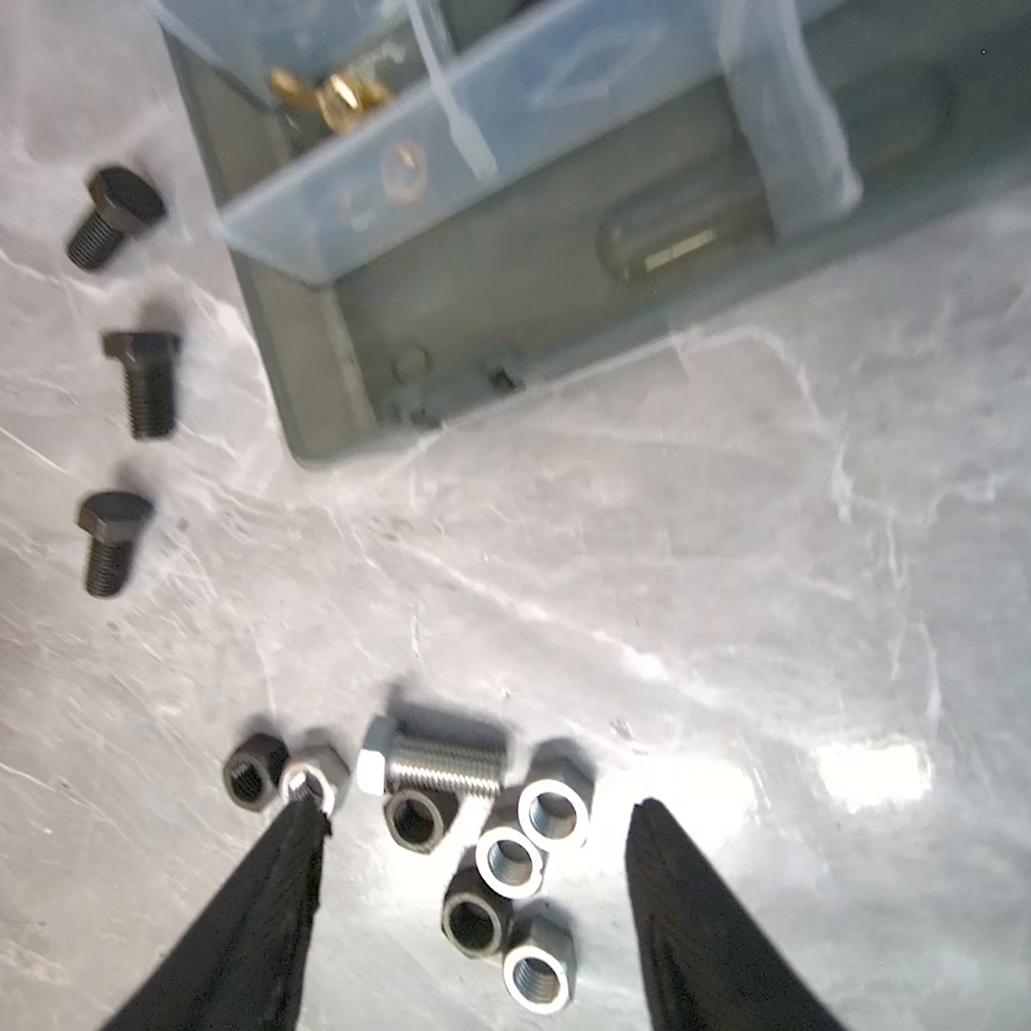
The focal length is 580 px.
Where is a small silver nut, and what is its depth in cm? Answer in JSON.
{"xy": [539, 960], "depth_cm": 20.3}
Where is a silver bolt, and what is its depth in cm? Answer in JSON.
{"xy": [402, 760], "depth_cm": 20.2}
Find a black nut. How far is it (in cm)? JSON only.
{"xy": [253, 767], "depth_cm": 23.4}
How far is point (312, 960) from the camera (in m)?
0.243
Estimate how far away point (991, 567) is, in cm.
16.2
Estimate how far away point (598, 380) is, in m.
0.190
